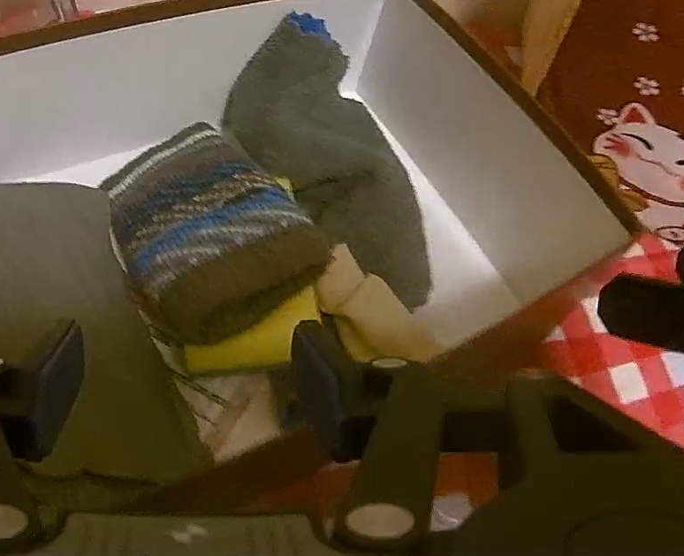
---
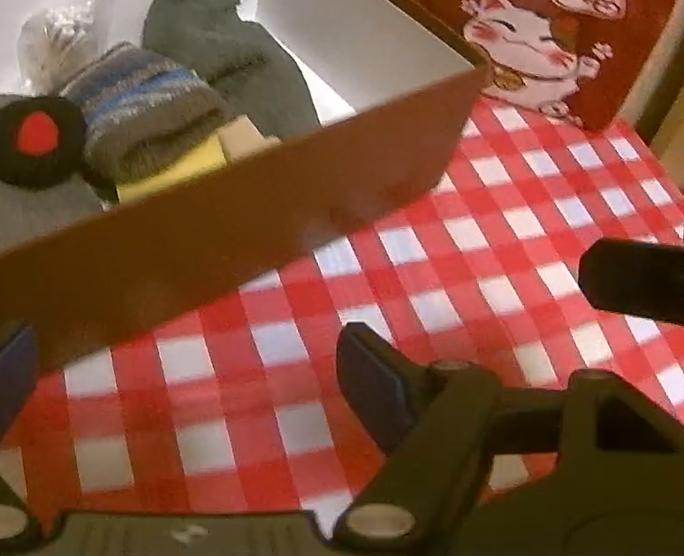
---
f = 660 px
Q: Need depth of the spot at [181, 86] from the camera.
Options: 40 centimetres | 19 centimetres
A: 40 centimetres
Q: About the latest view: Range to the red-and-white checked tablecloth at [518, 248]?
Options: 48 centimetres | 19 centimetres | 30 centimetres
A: 48 centimetres
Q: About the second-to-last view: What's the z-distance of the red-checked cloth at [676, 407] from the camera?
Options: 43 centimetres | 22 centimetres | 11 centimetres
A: 43 centimetres
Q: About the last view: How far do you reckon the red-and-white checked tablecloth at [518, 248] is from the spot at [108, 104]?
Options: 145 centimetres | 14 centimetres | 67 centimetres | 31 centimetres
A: 31 centimetres
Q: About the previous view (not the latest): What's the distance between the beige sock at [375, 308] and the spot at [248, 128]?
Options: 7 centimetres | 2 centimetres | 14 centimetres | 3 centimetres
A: 14 centimetres
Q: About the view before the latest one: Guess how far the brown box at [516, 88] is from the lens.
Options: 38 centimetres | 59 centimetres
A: 38 centimetres
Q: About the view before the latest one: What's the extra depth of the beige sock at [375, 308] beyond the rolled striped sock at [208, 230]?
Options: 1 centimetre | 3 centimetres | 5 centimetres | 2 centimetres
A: 5 centimetres
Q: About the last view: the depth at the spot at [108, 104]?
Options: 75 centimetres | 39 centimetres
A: 39 centimetres
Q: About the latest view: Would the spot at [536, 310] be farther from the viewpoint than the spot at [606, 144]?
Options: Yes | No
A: No
